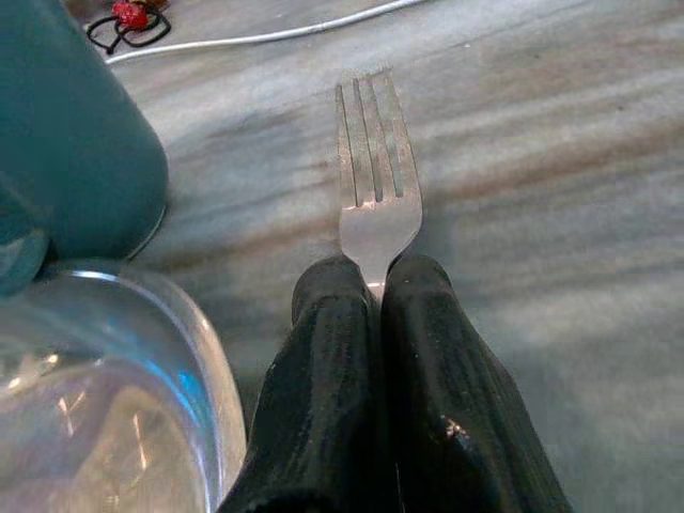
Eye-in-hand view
depth at the fork @ (377, 186):
13.7 cm
depth at the surface at (62, 179):
11.8 cm
depth at the surface at (188, 473):
9.4 cm
depth at the surface at (572, 40):
15.8 cm
depth at the surface at (65, 278):
12.0 cm
depth at the surface at (21, 143):
11.0 cm
depth reading for the surface at (597, 138):
12.5 cm
depth to the surface at (420, 236):
11.7 cm
